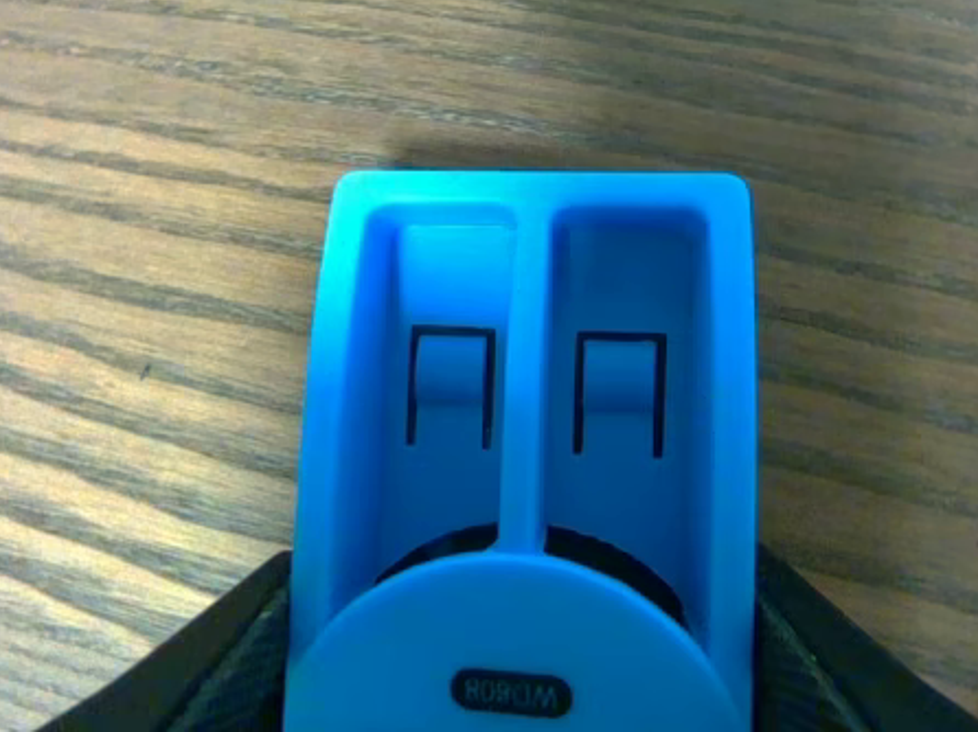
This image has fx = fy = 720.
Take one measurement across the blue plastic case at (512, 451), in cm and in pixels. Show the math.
Actual size: about 5.1 cm
Endpoints: (303, 450), (755, 454)
Apparent size = sqrt((755 - 303)^2 + (454 - 450)^2) = 452 px
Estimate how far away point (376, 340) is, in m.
0.089
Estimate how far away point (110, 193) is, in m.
0.117
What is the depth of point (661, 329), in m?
0.089
